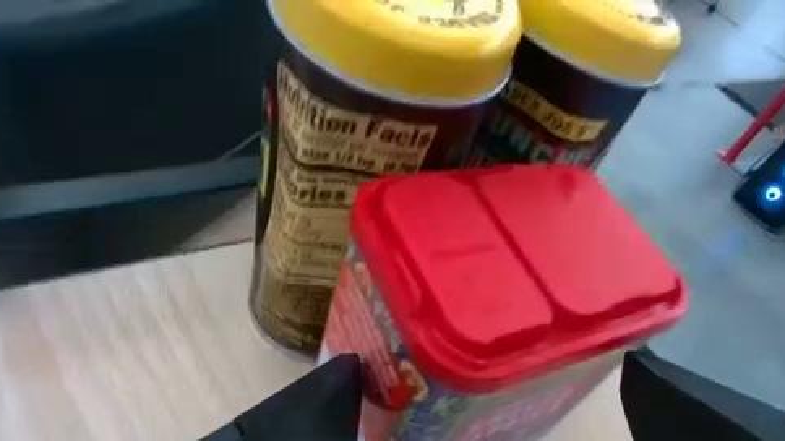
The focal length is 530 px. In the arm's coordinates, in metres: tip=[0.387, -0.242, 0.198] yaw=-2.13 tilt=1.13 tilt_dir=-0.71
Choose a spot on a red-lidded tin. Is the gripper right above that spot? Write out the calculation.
Red-lidded tin: at (510, 282)
Going straight down, the gripper lands at: (491, 381)
Gap right in the picture ≈ -0.007 m, after correcting for the viewing angle (in raw pixels, the point is right of the landing spot)
Gap up in the picture ≈ 0.002 m
Picture right, in the arm's axes = (cos(yaw), sin(yaw)) = (cos(-2.13), sin(-2.13)) = (-0.531, -0.848)
Picture up, in the arm's axes = (-sin(yaw), cos(yaw)) = (0.848, -0.531)
Move = gap right · picture right + gap up · picture up = -0.007 · (-0.531, -0.848) + 0.002 · (0.848, -0.531) = (0.005, 0.005) m
Goal = tip + move = (0.387, -0.242) + (0.005, 0.005) = (0.392, -0.237) m
Length of the move = √(0.005² + 0.005²) = 0.007 m
Lined up (within 0.02 m)? 0.007 < 0.02, so yes
